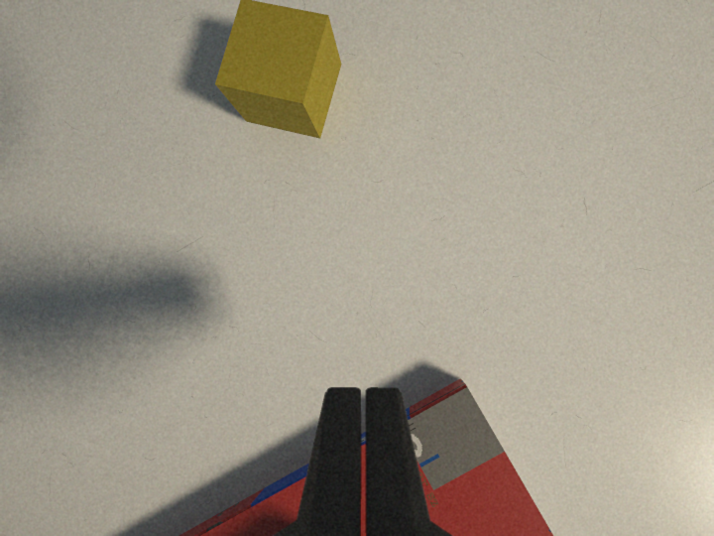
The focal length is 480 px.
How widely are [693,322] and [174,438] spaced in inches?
9.04

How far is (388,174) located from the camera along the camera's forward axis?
220mm

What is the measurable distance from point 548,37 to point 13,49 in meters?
0.27

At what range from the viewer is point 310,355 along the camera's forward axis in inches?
8.49

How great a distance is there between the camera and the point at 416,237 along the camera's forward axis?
21.6 cm

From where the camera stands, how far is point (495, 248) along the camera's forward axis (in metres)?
0.21

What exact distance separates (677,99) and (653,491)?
0.17 meters

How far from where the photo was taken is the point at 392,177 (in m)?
0.22

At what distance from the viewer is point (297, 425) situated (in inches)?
8.39

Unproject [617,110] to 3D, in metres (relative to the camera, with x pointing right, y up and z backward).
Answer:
(0.114, 0.069, -0.212)

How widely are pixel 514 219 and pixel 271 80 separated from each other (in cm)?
11.8

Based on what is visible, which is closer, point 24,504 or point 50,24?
point 24,504

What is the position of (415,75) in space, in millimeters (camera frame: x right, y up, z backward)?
(27, 89, -224)

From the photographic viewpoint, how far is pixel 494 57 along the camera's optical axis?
220mm

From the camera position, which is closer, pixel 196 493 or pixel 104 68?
pixel 196 493

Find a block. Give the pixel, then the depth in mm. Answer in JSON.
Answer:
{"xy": [281, 67], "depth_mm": 191}

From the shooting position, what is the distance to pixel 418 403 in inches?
8.04

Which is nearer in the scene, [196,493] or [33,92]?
[196,493]
